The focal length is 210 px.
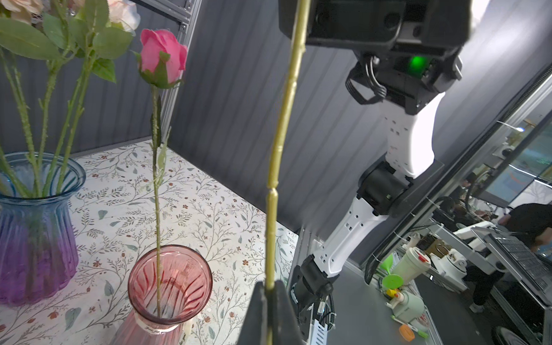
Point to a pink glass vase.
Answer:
(169, 277)

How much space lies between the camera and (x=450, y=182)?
27.11 inches

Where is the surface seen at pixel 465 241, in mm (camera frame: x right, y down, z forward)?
(615, 212, 718)

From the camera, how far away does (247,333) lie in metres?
0.07

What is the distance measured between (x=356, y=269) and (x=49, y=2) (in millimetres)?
1025

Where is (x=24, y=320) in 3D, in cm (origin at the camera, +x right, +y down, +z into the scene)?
(-39.1, 21.4, 31.5)

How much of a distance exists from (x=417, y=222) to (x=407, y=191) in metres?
0.45

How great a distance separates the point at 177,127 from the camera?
0.90 metres

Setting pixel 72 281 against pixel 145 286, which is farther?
pixel 72 281

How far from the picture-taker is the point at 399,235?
0.78 meters

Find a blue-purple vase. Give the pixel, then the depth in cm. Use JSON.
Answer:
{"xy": [30, 231], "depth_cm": 28.1}

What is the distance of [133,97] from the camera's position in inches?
28.54

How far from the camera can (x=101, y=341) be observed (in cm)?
34.1

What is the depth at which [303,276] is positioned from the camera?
0.56 metres

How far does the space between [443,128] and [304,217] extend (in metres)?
0.53

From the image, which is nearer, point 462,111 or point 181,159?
point 462,111

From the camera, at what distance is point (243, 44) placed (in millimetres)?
735

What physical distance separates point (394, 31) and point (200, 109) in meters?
0.84

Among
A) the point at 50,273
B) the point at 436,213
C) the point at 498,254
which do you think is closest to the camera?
the point at 50,273
